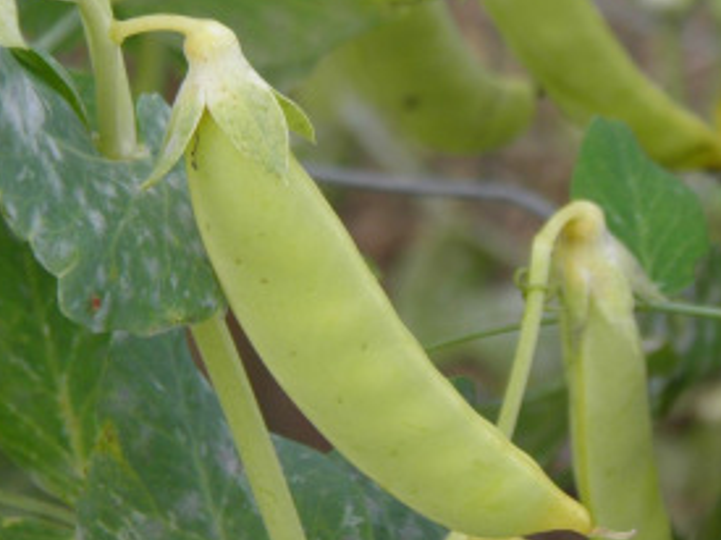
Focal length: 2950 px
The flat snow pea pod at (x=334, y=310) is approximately 0.7 inches in width.
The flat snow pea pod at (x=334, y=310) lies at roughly 16.3 inches from the camera.
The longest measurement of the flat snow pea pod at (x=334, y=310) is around 3.5 inches.
